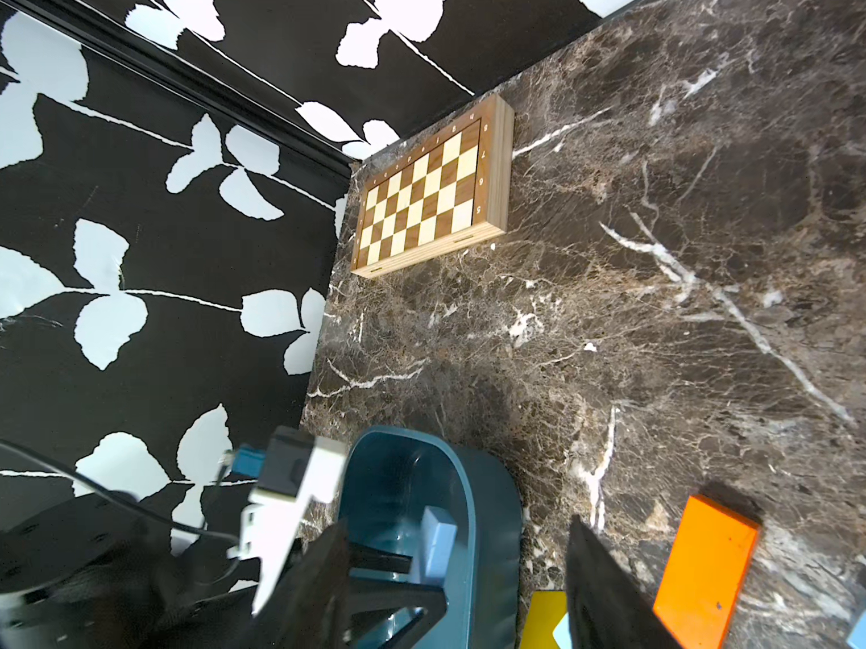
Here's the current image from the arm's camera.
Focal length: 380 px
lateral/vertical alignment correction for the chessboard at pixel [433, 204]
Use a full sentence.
The gripper is lined up with the chessboard once it moves 2.3 cm to the left and 1.0 cm up.

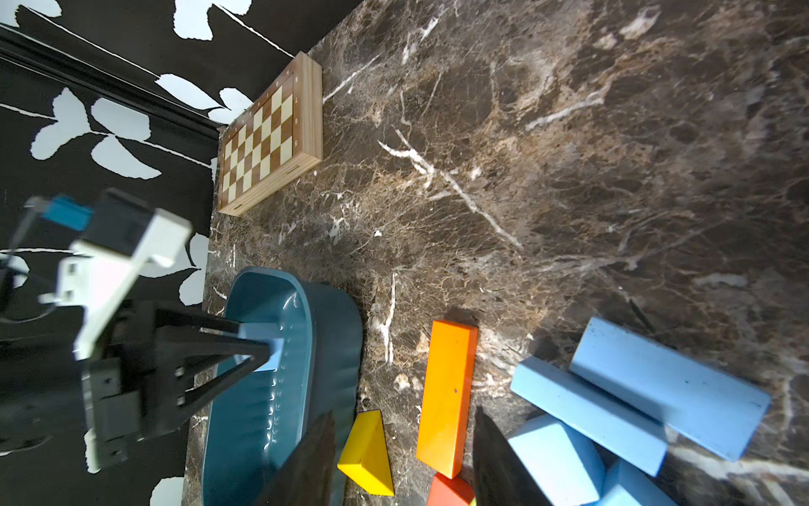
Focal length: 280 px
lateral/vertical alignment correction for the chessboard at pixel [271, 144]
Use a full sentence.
The gripper is lined up with the chessboard once it moves 16.7 cm to the left and 5.0 cm up.

